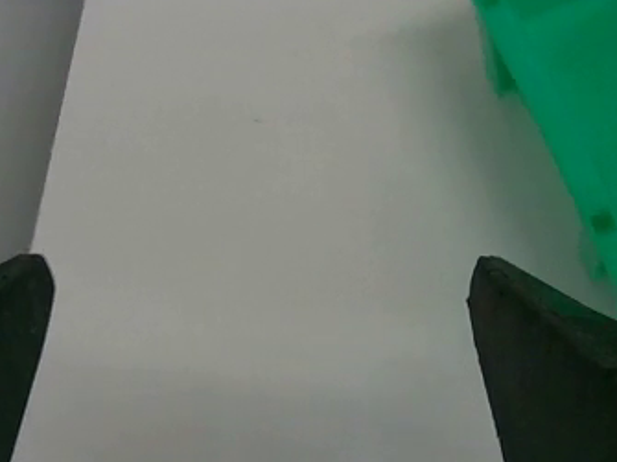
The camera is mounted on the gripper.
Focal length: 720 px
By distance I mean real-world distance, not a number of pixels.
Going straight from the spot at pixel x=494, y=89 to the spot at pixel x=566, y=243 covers 7.5 cm.
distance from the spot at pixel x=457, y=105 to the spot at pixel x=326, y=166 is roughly 6.6 cm
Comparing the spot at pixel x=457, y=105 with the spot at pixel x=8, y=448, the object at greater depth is the spot at pixel x=457, y=105.
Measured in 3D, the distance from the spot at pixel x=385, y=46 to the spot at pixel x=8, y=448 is 27.1 cm.
